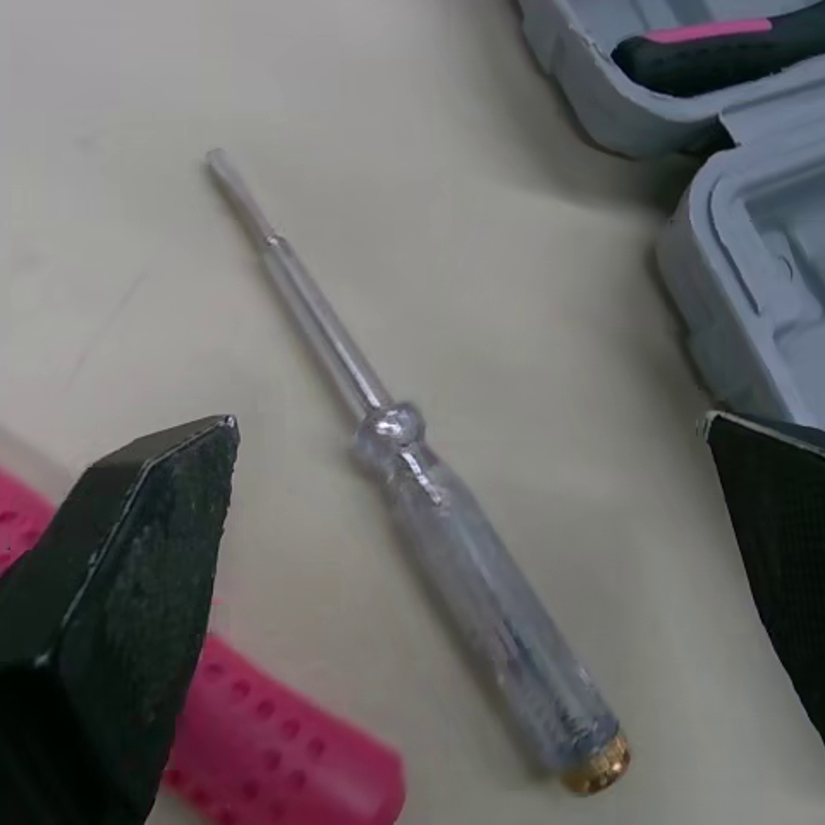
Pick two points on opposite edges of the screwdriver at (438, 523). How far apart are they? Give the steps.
True span: about 13.6 cm
Edge pixels: (206, 158), (606, 786)
Span in the image = sqrt((606 - 206)^2 + (786 - 158)^2) = 745 px
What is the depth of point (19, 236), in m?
0.125
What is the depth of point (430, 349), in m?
0.125
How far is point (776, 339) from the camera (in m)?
0.119
